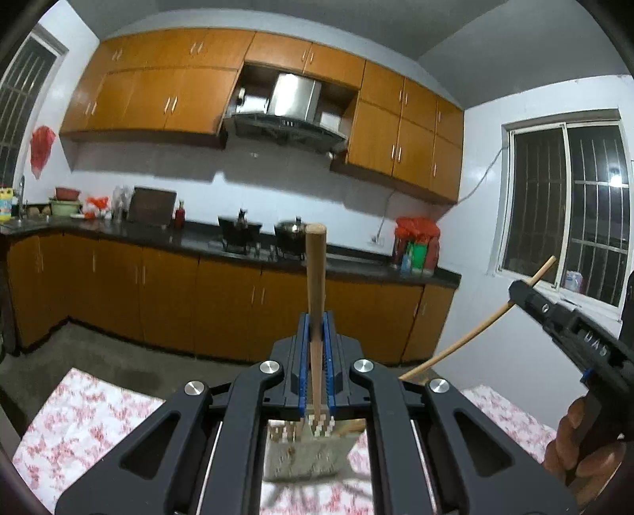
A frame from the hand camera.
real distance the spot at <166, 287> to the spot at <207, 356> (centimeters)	55
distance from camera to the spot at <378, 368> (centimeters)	8
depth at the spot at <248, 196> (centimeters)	185
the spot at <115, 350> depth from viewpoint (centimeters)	114
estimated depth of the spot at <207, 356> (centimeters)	145
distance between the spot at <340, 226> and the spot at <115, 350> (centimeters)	203
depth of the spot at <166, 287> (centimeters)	128
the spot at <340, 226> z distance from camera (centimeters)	208
